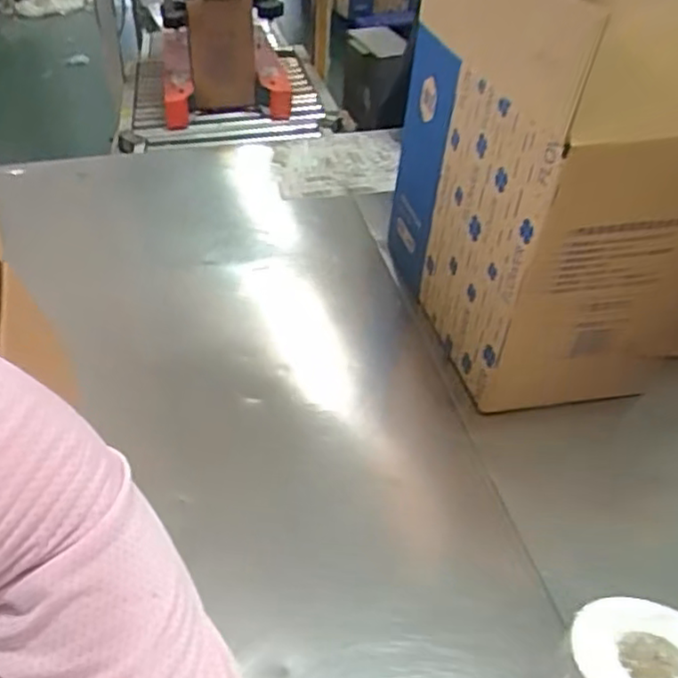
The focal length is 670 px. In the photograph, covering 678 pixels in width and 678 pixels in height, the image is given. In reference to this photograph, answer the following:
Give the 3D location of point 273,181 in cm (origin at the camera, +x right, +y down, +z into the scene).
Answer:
(-13.9, -30.4, 131.0)

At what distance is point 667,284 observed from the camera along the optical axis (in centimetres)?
78.9

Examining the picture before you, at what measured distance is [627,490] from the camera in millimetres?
813

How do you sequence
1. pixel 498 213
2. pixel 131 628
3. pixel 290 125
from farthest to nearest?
1. pixel 290 125
2. pixel 498 213
3. pixel 131 628

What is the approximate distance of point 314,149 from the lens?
54.77 inches

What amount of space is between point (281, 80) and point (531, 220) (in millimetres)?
1617

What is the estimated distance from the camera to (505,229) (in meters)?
0.745

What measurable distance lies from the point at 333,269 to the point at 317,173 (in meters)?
0.351

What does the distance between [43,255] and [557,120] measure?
0.704 m

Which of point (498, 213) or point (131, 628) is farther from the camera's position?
point (498, 213)

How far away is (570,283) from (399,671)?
0.414 metres

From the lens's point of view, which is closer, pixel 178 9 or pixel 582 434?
pixel 582 434

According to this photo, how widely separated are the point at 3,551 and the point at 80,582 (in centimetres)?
3.2

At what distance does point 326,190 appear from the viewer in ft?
4.247

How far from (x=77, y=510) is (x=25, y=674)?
65mm

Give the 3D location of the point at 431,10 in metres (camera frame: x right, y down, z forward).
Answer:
(0.106, -0.426, 0.935)

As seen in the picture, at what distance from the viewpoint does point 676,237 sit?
741 millimetres

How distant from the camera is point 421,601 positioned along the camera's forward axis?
0.660 meters

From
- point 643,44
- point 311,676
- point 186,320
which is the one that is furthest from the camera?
point 186,320

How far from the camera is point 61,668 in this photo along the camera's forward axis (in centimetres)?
22.9

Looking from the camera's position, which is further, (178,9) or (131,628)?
(178,9)

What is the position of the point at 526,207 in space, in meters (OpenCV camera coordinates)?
(0.171, -0.126, 0.709)

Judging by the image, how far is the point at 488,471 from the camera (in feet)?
2.549
